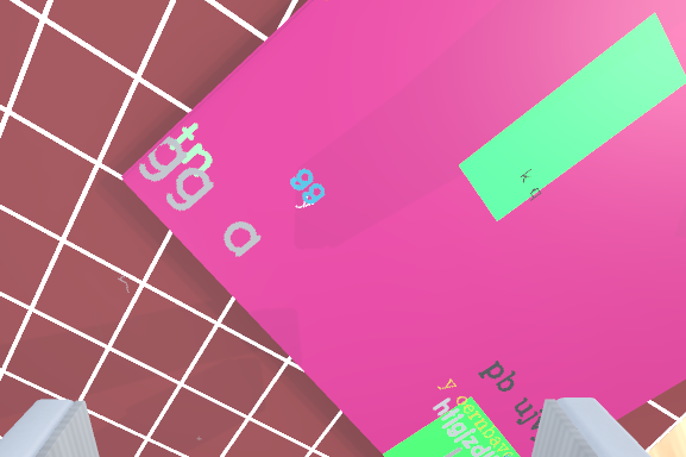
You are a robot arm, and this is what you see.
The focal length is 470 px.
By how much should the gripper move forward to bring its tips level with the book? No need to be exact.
6cm
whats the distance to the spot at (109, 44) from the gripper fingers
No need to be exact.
12cm
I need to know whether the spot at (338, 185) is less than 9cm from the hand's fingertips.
Yes
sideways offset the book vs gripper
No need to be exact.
Right by 4cm
